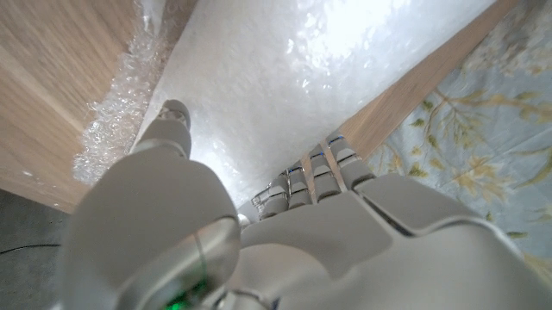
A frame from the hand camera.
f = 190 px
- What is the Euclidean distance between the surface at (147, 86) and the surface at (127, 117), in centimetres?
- About 3.9 centimetres
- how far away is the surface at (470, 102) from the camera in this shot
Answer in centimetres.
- About 39.0 centimetres
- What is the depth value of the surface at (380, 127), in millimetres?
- About 511 millimetres
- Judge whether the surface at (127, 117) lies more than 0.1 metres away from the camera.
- Yes
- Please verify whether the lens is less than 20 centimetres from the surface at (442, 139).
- No
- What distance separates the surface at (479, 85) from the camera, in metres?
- About 0.369 metres
